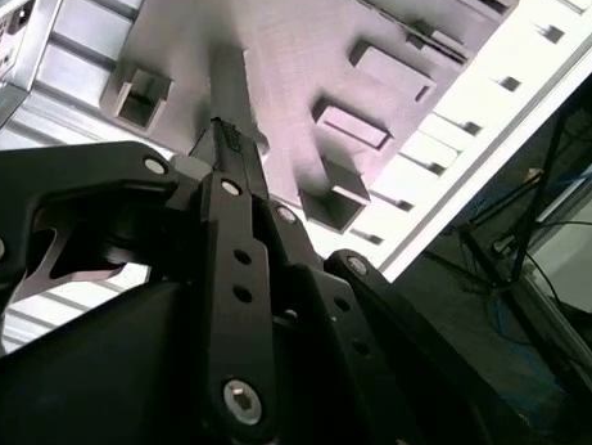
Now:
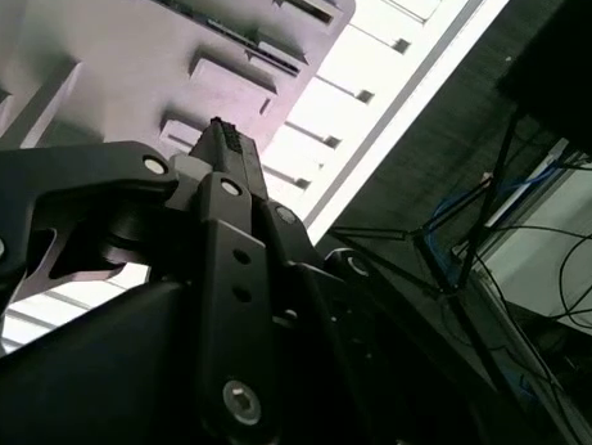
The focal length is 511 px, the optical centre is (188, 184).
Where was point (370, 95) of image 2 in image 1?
[517, 83]
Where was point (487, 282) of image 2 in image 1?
[531, 277]
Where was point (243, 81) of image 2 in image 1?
[405, 69]
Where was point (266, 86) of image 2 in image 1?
[425, 74]
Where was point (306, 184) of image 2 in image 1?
[441, 170]
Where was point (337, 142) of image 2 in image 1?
[478, 129]
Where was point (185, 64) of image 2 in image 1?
[347, 53]
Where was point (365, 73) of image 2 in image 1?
[514, 62]
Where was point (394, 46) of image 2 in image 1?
[547, 35]
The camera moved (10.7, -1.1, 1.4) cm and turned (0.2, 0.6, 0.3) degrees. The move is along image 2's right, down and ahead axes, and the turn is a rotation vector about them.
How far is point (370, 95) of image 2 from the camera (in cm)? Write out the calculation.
In image 1: (517, 83)
Lens distortion: small
Without the rotation = (517, 83) rotated by (-0.2, -0.6, -0.3) degrees = (509, 84)
Shift in x = 509 - 370 = 139 px
Pixels from centre = 509 - 188 = 321 px
Depth = (focal length * move right - pixels from centre * move ahead) / shift = (511 * 10.7 - 321 * 1.4) / 139 = (5467.7 - 449.4) / 139 = 5018.3 / 139 = 36.1 cm
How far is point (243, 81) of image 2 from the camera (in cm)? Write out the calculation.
In image 1: (405, 69)
Lens distortion: small
Without the rotation = (405, 69) rotated by (-0.2, -0.6, -0.3) degrees = (398, 70)
Shift in x = 398 - 243 = 155 px
Pixels from centre = 398 - 188 = 210 px
Depth = (focal length * move right - pixels from centre * move ahead) / shift = (511 * 10.7 - 210 * 1.4) / 155 = (5467.7 - 294) / 155 = 5173.7 / 155 = 33.4 cm
